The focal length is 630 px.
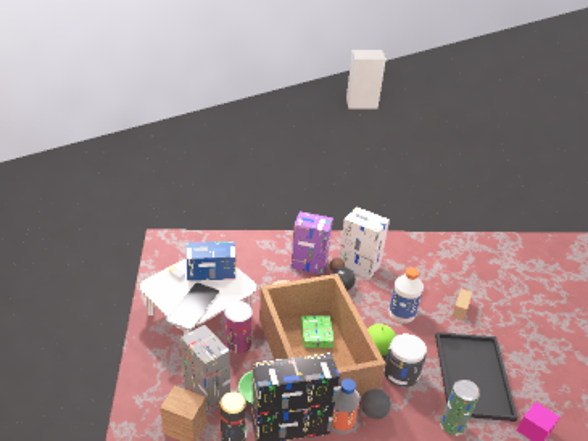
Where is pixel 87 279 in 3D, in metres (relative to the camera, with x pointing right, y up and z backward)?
(-0.888, -0.251, -2.618)

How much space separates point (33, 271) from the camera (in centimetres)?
263.7

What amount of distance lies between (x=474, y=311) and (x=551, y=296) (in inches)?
8.95

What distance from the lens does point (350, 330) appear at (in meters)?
1.51

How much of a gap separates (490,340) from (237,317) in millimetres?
639

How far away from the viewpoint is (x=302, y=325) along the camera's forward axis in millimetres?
1577

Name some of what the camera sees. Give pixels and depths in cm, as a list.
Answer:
- phone (192, 306): 147.8 cm
- jar (405, 361): 141.2 cm
- can (232, 419): 123.4 cm
- box (363, 242): 170.2 cm

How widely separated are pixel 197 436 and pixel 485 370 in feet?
2.31

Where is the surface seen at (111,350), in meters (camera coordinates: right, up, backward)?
(-0.696, -0.496, -2.315)

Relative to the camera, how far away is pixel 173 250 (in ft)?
5.93

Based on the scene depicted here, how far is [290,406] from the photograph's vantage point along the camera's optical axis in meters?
1.25

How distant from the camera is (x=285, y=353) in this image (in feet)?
4.52

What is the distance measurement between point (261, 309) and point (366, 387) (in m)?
0.33

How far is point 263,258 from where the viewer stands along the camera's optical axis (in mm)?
1803

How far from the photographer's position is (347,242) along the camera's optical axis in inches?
68.20
